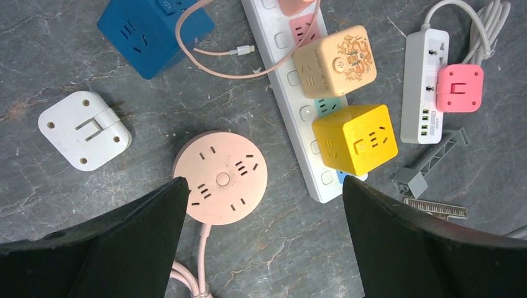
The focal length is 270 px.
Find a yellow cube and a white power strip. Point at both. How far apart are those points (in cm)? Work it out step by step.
Yellow cube: at (353, 131), depth ≈ 26.4 cm
White power strip: at (427, 41), depth ≈ 36.1 cm
Difference across the image ≈ 18.4 cm
Depth difference = 36.1 - 26.4 = 9.7 cm
Straight-line distance = √(difference across the image² + depth difference²) = √(18.4² + 9.7²) = 20.8 cm
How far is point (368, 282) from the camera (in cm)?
11.2
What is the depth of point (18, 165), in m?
0.243
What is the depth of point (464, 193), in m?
0.473
